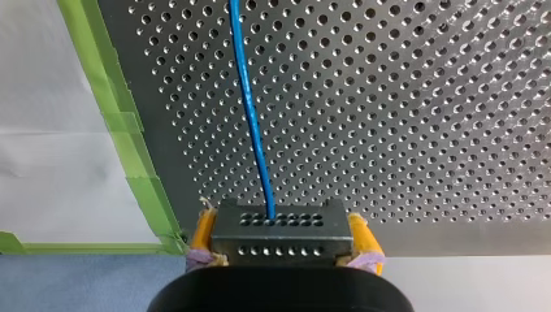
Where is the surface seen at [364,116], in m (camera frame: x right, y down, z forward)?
(0.088, -0.051, 0.394)

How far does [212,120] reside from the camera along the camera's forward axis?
0.421 m

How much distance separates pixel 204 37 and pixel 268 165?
157mm

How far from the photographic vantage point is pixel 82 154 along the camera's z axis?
1.574ft

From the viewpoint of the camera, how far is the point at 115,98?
41.9 centimetres

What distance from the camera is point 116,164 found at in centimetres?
47.9

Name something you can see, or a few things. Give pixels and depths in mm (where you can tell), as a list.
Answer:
- perforated tabletop [422, 98]: 375 mm
- blue cable [250, 111]

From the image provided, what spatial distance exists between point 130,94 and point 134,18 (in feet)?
0.269

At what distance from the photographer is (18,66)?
1.384 ft

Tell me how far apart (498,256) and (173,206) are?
0.419m

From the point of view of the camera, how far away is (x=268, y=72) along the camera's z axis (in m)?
0.378

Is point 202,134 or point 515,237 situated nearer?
point 202,134

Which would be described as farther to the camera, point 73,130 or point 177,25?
point 73,130

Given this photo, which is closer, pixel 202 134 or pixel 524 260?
pixel 202 134

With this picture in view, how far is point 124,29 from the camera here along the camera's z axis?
370mm

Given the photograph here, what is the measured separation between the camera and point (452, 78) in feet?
1.183

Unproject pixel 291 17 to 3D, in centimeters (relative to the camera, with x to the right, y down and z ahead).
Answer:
(1.3, -13.1, 34.3)

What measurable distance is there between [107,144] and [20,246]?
1.011 feet
